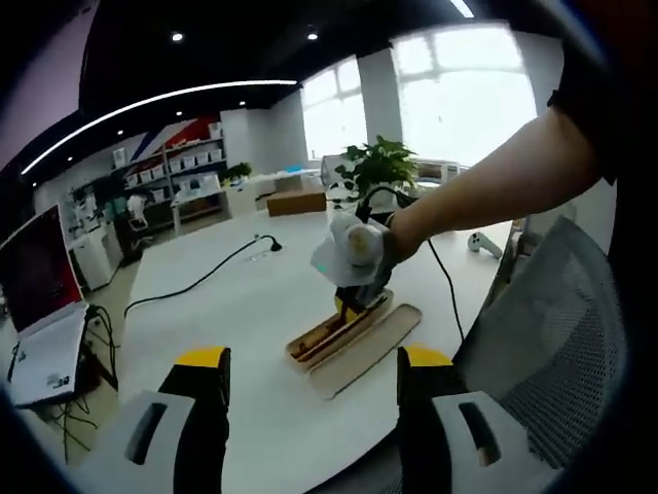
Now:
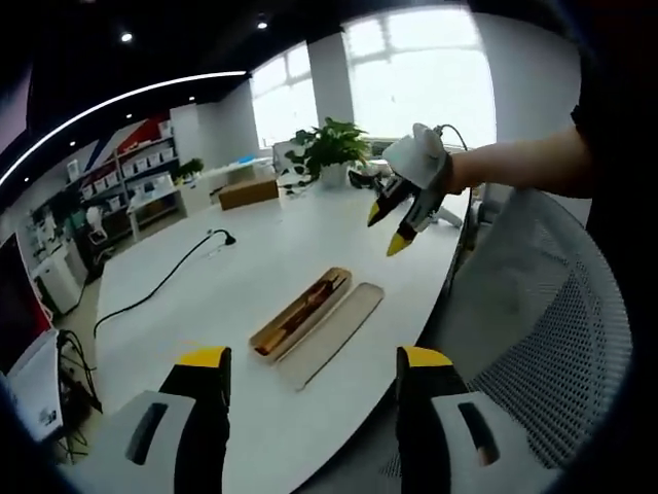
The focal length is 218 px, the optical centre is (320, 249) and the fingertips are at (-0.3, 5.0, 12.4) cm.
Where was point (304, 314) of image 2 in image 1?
[343, 327]
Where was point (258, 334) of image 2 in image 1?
[295, 342]
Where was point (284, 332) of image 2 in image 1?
[321, 342]
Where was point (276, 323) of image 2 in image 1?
[314, 333]
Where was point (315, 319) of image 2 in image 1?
[353, 334]
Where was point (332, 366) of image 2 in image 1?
[364, 380]
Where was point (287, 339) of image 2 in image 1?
[323, 349]
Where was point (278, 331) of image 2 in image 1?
[315, 341]
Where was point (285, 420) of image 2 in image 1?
[309, 427]
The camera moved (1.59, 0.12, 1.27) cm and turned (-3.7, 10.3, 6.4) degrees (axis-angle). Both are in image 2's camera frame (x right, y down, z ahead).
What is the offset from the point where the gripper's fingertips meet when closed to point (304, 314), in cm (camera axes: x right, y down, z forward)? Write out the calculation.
Same point in image 1: (343, 327)
Lens distortion: small
Without the rotation = (343, 327) rotated by (3.7, -10.3, -6.4) degrees = (311, 310)
Parallax in x = 311 - 304 = 7 px, too small to triangulate
Depth by eye ≈ 36.4 cm
Right of the camera ≈ -2.7 cm
Down from the camera ≈ 11.1 cm
From the fingertips = (right, down, depth) - fingertips = (-2.7, 11.1, 36.4) - (-0.3, 5.0, 12.4) = (-2.4, 6.1, 24.0) cm
Is that point where the fingertips would close? no
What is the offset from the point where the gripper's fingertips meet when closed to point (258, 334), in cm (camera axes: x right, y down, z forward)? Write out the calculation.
Same point in image 1: (295, 342)
Lens distortion: small
Without the rotation = (295, 342) rotated by (3.7, -10.3, -6.4) degrees = (265, 333)
Parallax in x = 265 - 258 = 7 px, too small to triangulate
Depth by eye ≈ 32.2 cm
Right of the camera ≈ -10.0 cm
Down from the camera ≈ 13.7 cm
From the fingertips = (right, down, depth) - fingertips = (-10.0, 13.7, 32.2) - (-0.3, 5.0, 12.4) = (-9.7, 8.7, 19.8) cm
Is that point where the fingertips would close? no
